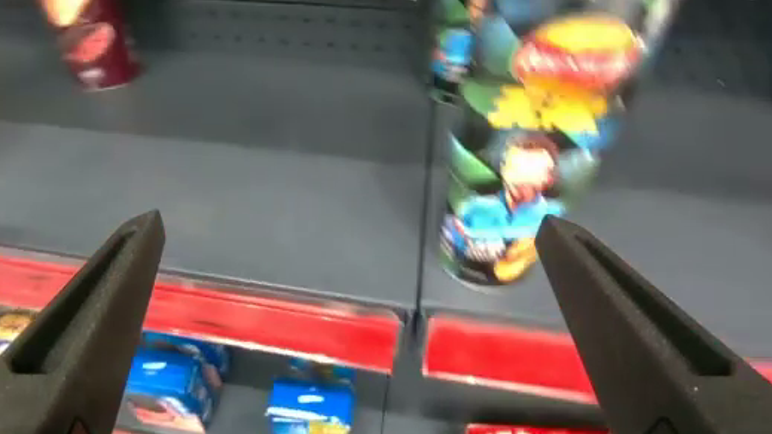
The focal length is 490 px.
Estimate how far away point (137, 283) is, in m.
0.107
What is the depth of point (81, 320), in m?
0.089
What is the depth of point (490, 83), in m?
0.227
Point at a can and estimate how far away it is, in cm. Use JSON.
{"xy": [85, 45], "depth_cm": 43.8}
